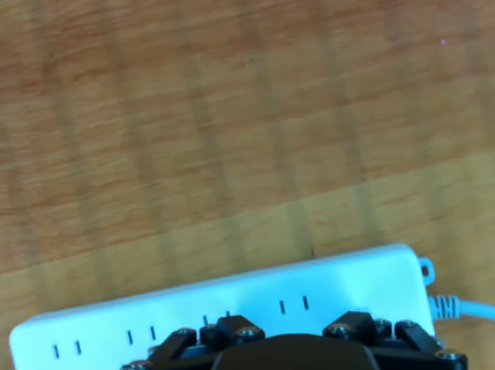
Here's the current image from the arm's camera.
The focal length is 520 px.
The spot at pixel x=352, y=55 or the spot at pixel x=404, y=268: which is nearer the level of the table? The spot at pixel x=352, y=55.
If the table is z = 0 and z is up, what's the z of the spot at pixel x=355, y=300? 0.03 m.
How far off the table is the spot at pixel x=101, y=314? 0.03 m.
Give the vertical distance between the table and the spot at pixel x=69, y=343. 0.03 m.
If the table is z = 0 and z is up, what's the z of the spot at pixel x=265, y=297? 0.03 m.
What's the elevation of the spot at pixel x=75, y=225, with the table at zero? 0.00 m.
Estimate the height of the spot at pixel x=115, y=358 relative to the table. 0.03 m.
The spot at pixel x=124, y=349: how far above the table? 0.03 m.
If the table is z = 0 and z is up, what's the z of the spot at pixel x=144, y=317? 0.03 m.
